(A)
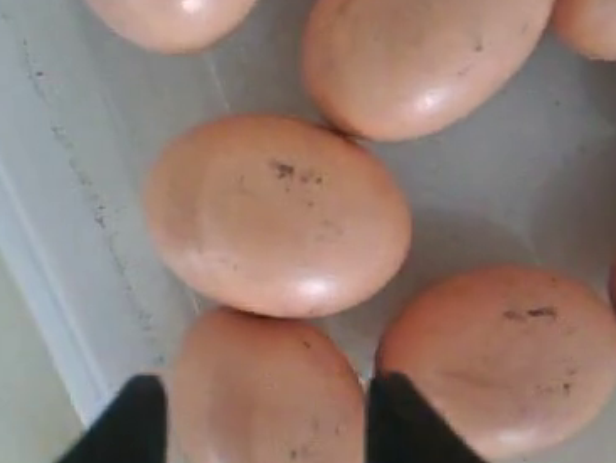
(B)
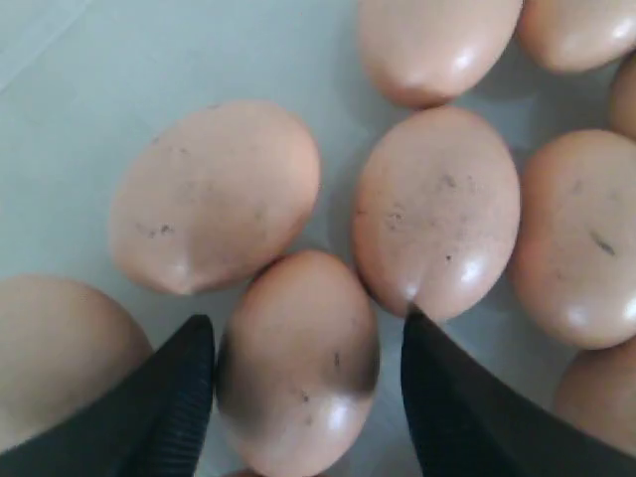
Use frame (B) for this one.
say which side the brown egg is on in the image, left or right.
left
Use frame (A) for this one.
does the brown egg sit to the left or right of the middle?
right
